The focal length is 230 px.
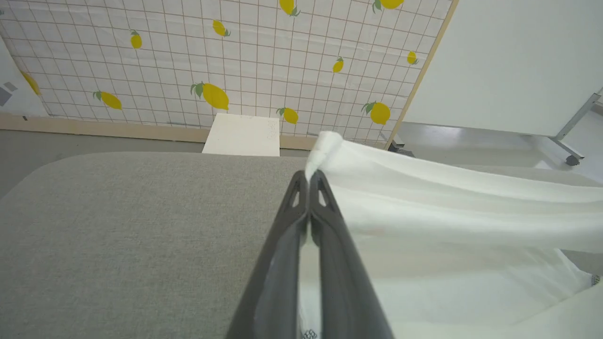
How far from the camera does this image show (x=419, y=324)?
7.76 inches

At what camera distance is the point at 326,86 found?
79.0cm

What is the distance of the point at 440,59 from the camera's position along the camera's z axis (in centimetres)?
94.0

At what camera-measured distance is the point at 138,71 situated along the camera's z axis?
0.70m

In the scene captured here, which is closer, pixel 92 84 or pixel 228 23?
pixel 228 23

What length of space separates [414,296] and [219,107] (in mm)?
782

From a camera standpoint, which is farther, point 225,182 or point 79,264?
point 225,182

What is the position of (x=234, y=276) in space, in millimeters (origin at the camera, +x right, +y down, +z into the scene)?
(-60, 107, 214)

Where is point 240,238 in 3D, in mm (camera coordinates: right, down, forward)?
(-63, 82, 245)

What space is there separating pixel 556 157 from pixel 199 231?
6.282 ft

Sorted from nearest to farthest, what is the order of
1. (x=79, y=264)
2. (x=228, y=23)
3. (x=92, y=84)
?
1. (x=79, y=264)
2. (x=228, y=23)
3. (x=92, y=84)

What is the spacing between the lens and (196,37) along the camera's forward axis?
65.6 centimetres

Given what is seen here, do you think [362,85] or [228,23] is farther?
[362,85]

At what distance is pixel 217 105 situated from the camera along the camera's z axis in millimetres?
804

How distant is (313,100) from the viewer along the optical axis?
82.1cm

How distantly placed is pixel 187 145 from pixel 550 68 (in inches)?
65.12

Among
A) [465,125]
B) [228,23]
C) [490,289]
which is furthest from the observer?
[465,125]

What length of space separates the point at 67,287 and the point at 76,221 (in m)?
0.08

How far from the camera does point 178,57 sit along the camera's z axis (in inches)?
27.02

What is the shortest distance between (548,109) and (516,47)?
526mm

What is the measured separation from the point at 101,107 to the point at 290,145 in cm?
67.8

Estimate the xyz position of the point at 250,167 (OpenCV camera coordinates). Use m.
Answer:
(-0.072, 0.009, 0.338)

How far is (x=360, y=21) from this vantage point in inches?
26.23
